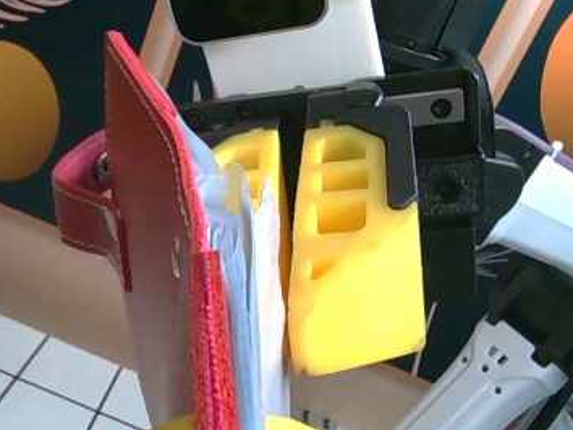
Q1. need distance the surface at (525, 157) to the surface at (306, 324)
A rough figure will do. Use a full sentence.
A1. The segment joining the surface at (525, 157) and the surface at (306, 324) has a length of 25 centimetres.

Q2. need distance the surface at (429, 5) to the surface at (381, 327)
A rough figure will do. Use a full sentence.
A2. The segment joining the surface at (429, 5) and the surface at (381, 327) has a length of 15 centimetres.

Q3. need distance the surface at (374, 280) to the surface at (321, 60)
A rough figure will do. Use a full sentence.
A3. The segment joining the surface at (374, 280) and the surface at (321, 60) has a length of 9 centimetres.

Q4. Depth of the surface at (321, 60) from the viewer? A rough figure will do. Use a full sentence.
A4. The depth of the surface at (321, 60) is 19 centimetres.

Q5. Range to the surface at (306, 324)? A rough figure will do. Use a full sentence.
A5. From where the picture was taken, the surface at (306, 324) is about 12 centimetres away.

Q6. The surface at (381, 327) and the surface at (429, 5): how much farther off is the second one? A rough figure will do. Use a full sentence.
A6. From the viewpoint, the surface at (429, 5) is farther than the surface at (381, 327) by approximately 11 centimetres.

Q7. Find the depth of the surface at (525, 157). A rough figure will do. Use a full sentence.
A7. From the viewpoint of this photo, the surface at (525, 157) is 34 centimetres away.

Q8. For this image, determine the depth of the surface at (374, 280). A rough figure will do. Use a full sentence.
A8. Relative to the camera, the surface at (374, 280) sits at a depth of 13 centimetres.

